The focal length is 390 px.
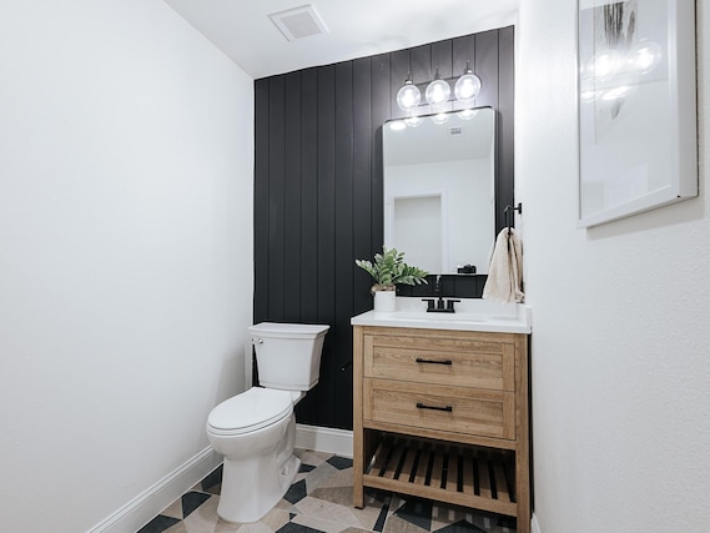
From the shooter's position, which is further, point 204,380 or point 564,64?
point 204,380

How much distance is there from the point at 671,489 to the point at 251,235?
2.44 m

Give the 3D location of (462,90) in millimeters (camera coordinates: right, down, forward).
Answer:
(588, -971, 2169)

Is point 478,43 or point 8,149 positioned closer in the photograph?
point 8,149

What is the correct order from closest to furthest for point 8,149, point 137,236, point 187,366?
point 8,149 → point 137,236 → point 187,366

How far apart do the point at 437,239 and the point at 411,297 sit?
1.24 feet

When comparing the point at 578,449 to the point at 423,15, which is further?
the point at 423,15

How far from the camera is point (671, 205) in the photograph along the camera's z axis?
1.60ft

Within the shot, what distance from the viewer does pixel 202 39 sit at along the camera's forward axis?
2.17m

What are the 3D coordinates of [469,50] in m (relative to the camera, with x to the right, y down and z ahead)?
(0.64, -1.22, 2.22)

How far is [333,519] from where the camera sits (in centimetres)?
174

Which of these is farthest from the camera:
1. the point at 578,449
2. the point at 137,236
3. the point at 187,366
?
the point at 187,366

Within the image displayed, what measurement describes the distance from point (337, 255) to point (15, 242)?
158cm

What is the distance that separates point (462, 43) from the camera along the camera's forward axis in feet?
7.31

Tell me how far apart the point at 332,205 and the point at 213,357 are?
3.84 ft

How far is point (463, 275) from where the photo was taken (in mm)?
2231

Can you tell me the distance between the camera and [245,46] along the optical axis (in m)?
2.29

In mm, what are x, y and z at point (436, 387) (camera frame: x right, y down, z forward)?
(357, 537, 1738)

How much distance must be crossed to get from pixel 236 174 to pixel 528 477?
88.5 inches

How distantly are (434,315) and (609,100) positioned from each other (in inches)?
62.5

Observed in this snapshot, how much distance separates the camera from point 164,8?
1.89 metres

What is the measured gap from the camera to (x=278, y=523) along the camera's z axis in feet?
5.59

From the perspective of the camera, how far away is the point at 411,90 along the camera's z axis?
225 centimetres
